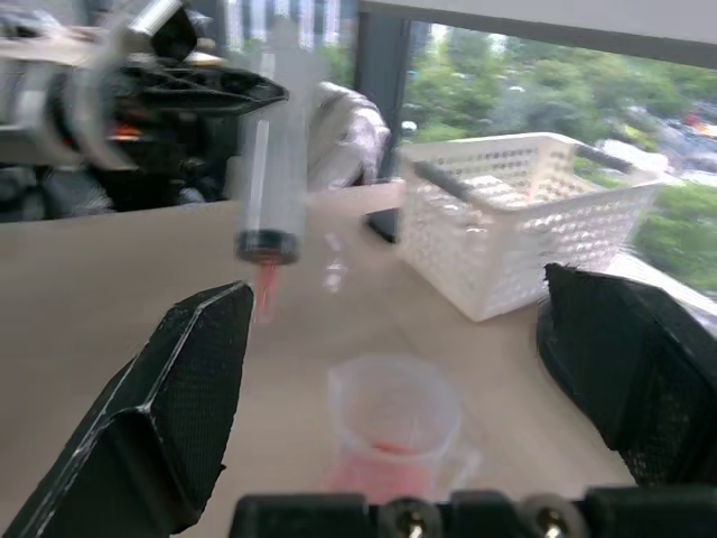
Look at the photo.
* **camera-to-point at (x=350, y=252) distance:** 0.53 metres
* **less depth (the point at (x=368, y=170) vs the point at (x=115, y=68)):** the point at (x=115, y=68)
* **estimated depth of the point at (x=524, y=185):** 0.54 metres
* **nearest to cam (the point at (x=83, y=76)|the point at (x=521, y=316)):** the point at (x=83, y=76)
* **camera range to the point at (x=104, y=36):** 0.23 metres
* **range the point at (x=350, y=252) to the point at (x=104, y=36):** 0.35 metres
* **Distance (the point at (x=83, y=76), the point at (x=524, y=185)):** 0.47 metres
